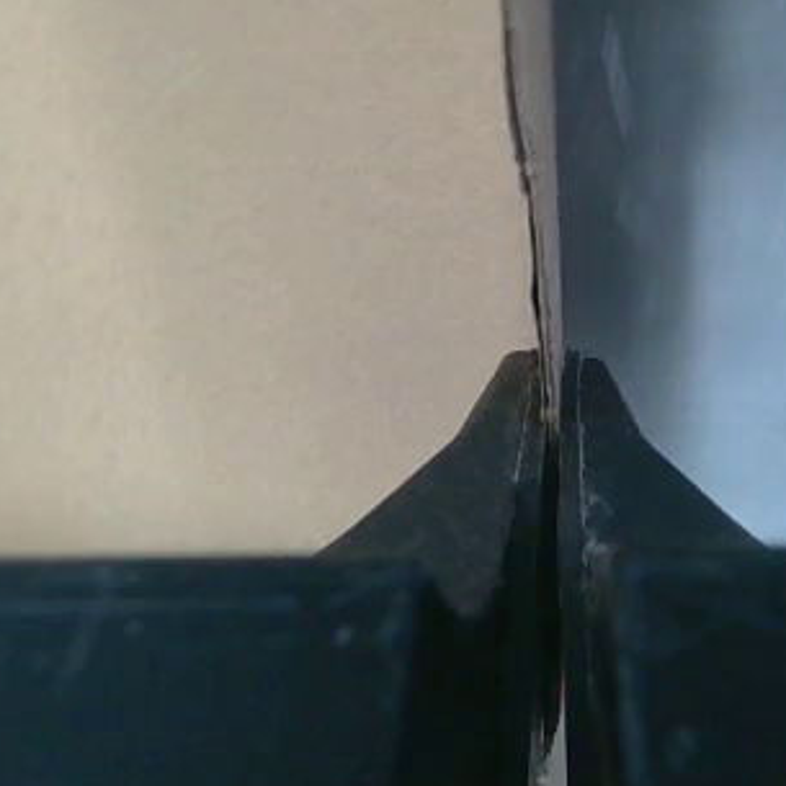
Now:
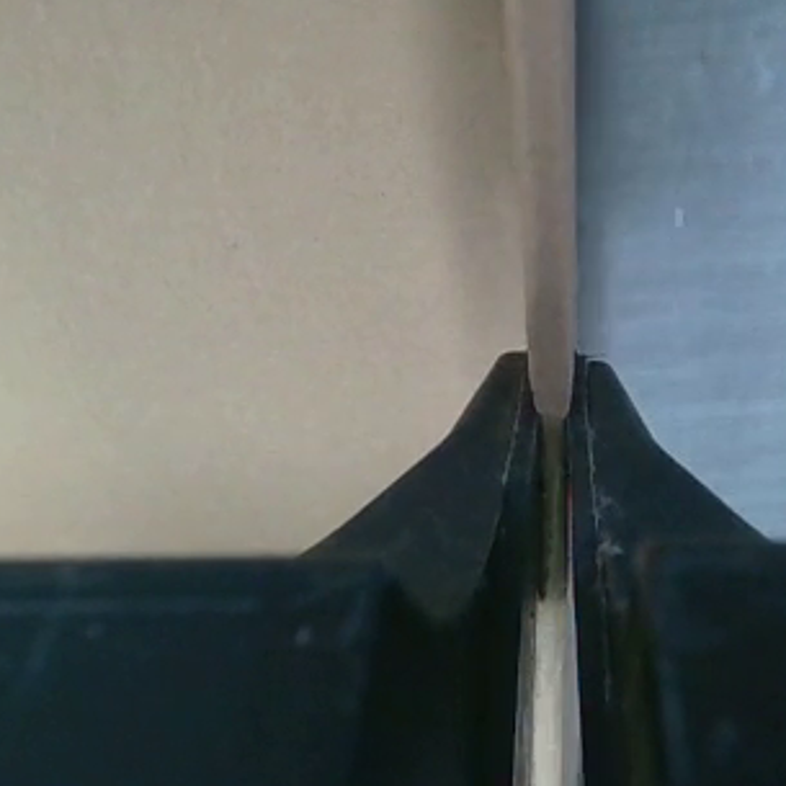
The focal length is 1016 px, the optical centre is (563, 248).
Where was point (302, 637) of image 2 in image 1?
on the gripper
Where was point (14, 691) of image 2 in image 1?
on the gripper
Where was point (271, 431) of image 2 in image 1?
hidden
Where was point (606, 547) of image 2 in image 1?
on the gripper
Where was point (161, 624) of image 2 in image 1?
on the gripper
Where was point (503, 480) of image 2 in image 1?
on the gripper
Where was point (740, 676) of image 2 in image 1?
on the gripper
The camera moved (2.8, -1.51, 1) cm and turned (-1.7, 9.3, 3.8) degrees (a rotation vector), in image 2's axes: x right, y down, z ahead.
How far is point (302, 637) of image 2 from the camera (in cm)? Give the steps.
Same point in image 1: it moves with the camera, so can't triangulate
Estimated depth ≈ 3.7 cm
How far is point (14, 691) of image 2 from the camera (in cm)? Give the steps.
Same point in image 1: it moves with the camera, so can't triangulate
Estimated depth ≈ 3.2 cm
